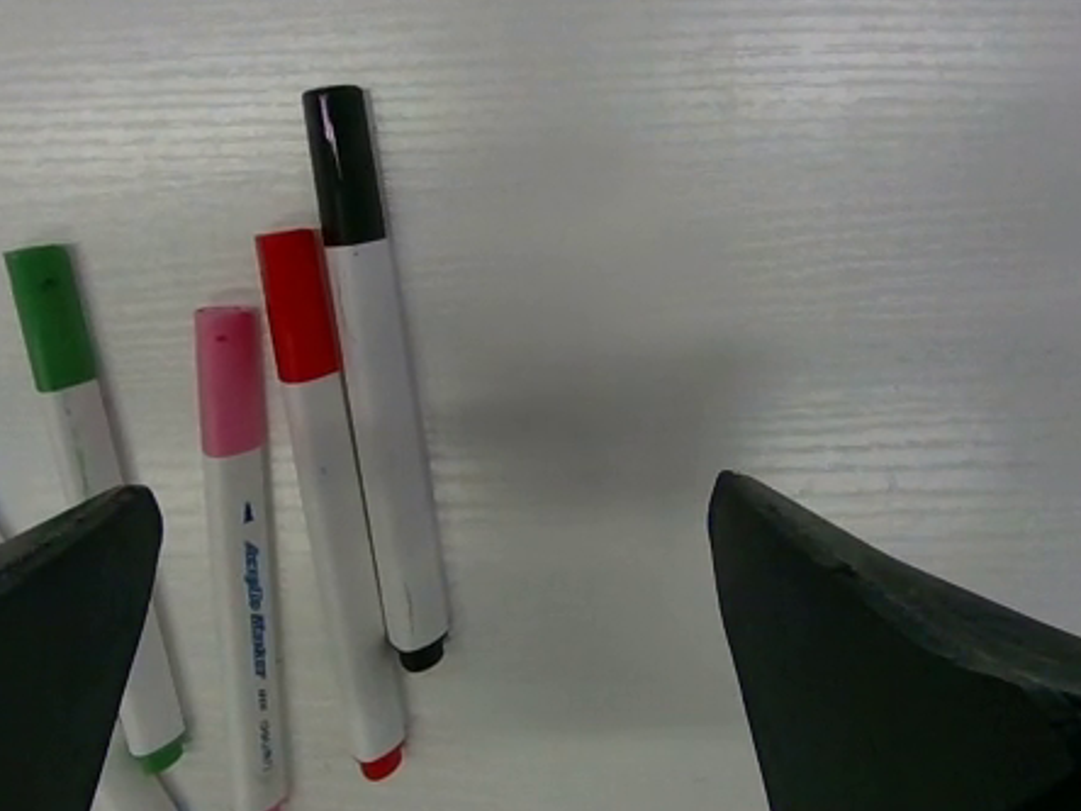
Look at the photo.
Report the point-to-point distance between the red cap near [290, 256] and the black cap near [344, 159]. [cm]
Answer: 2.2 cm
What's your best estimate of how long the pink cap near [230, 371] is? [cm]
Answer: 3.2 cm
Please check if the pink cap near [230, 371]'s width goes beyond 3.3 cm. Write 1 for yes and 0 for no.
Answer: 0
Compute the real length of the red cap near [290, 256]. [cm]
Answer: 3.1 cm
